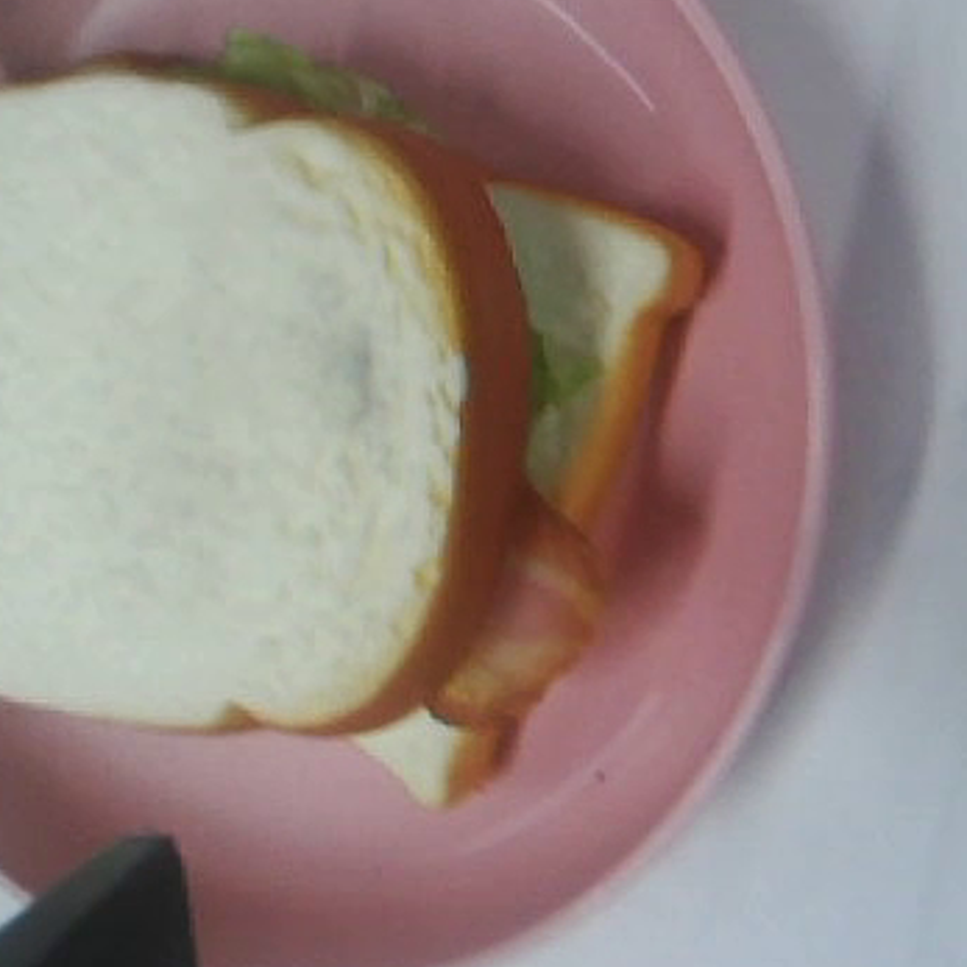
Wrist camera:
[INFO] the bread slice at 160,419 up/down offset (gripper frame): 0.6 in up
[INFO] side shift to align with the bread slice at 160,419: 2.7 in left
[INFO] wrist-cam vertical offset from the gripper axis to the pink plate at 561,57: 2.6 in up
[INFO] axial distance tip to the bread slice at 160,419: 4.1 in
[INFO] end effector to the pink plate at 561,57 axial: 5.7 in
